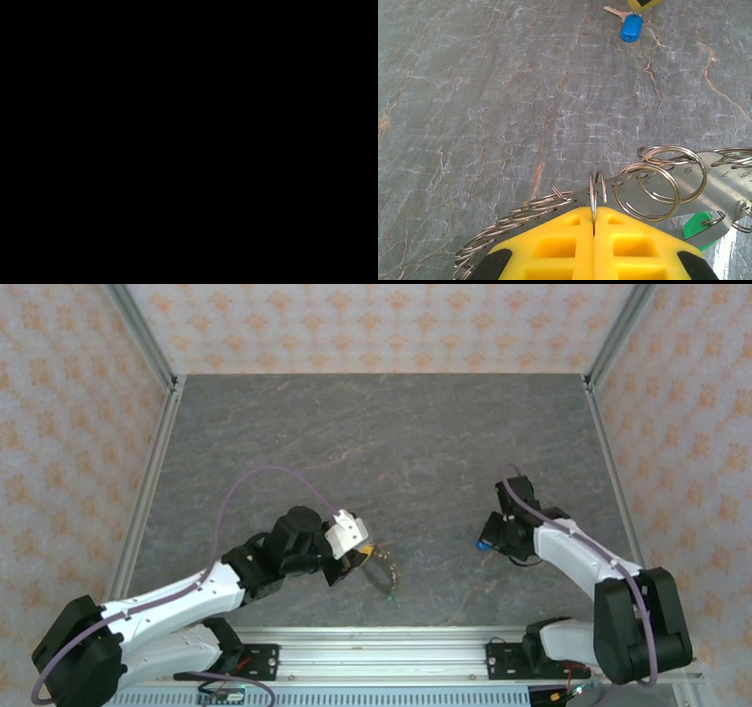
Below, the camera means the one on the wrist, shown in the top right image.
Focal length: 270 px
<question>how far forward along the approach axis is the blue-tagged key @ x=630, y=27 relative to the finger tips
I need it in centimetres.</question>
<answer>approximately 26.8 cm</answer>
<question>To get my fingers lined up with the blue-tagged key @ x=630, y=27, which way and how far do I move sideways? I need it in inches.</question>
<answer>right by 1.7 in</answer>
